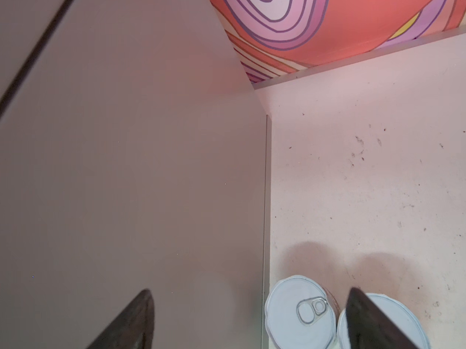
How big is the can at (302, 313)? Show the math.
Real size ≈ 7.4 cm
Opposite edges: (277, 347), (323, 288)
Size in pixels = √((323 − 277)² + (347 − 288)²) = 75 px
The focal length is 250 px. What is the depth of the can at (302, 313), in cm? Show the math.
Depth = focal length × real size ÷ size in pixels = 250 × 7.4 ÷ 75 = 24.7 cm
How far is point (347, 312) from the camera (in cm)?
9.4
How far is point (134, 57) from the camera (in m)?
0.164
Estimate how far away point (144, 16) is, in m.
0.178
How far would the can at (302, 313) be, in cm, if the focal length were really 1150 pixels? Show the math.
Depth = focal length × real size ÷ size in pixels = 1150 × 7.4 ÷ 75 = 113.5 cm
